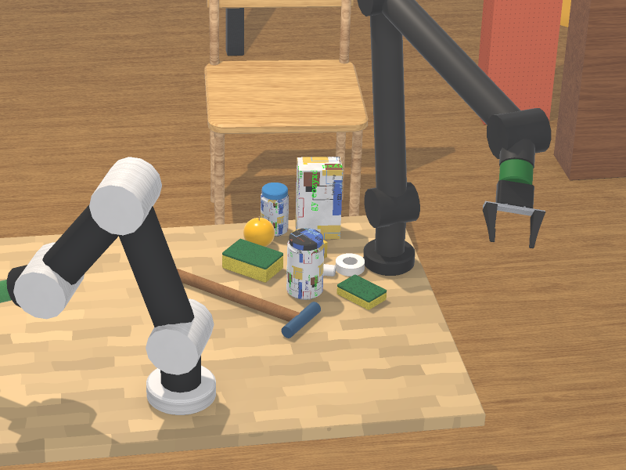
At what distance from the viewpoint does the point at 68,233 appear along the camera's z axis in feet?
9.699

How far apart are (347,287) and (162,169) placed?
6.129 feet

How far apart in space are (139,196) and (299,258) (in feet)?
1.912

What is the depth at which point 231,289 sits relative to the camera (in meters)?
3.399

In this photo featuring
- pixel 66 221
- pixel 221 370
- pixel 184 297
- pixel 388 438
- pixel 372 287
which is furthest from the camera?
pixel 66 221

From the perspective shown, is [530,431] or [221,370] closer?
[221,370]

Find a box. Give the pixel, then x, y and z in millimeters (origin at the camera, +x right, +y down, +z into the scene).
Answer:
[319,195], at (15, -86, 3574)

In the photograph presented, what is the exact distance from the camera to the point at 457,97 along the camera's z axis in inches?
223.76

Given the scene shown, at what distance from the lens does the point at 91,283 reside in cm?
345.0

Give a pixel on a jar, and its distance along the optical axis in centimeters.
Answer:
[275, 206], 359.1 centimeters

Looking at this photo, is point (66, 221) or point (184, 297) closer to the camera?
point (184, 297)

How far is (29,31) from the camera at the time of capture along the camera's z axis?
607.0 centimetres

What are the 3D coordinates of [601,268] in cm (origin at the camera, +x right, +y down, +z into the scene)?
(83.3, 9.6, 473.3)

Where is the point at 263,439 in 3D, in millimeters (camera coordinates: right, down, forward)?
(-92, 379, 3038)

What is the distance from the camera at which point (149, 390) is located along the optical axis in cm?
307.6

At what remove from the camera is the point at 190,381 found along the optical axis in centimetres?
306.2

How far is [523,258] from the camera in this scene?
4.767 metres

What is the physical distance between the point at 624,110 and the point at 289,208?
108.4 cm

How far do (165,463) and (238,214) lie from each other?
47.44 inches
